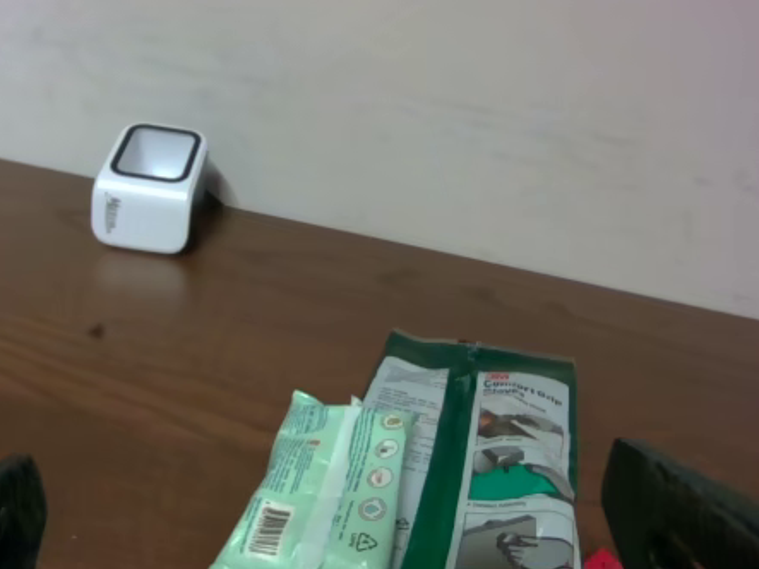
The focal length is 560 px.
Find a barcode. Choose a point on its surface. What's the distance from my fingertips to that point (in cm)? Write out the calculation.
Where the fingertips would meet: at (310, 496), depth: about 9.5 cm
Barcode: at (273, 520), depth: about 26.3 cm
Forward = object depth - fingertip depth = 26.3 - 9.5 = 16.8 cm
Right of the fingertips: about -1.8 cm
Down from the fingertips: about 7.3 cm
Total distance = sqrt(forward^2 + right^2 + down^2) = sqrt(16.8^2 + (-1.8)^2 + 7.3^2) = 18.4 cm
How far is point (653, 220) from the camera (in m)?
0.562
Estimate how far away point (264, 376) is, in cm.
38.9
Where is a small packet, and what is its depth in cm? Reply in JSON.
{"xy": [307, 552], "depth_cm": 24.6}
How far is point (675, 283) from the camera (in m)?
0.590
